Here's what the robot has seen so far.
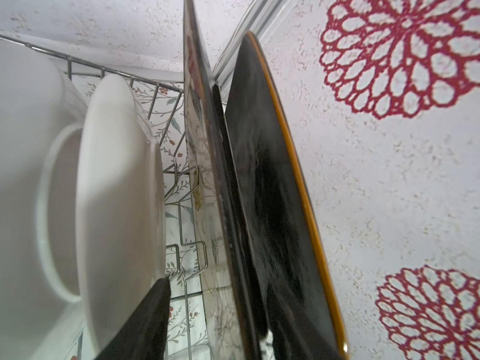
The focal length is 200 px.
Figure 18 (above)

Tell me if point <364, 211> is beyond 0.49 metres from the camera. no
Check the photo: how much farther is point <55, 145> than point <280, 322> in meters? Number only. 0.025
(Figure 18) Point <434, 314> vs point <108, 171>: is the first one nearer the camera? no
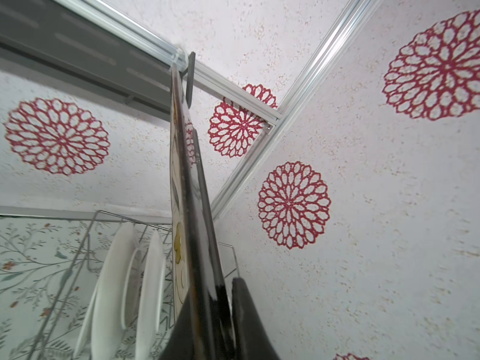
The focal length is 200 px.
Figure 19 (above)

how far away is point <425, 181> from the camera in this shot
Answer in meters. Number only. 0.365
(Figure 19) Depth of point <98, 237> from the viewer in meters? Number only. 0.450
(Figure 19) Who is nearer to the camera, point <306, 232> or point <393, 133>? point <393, 133>
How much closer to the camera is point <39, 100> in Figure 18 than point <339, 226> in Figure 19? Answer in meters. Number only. 0.347
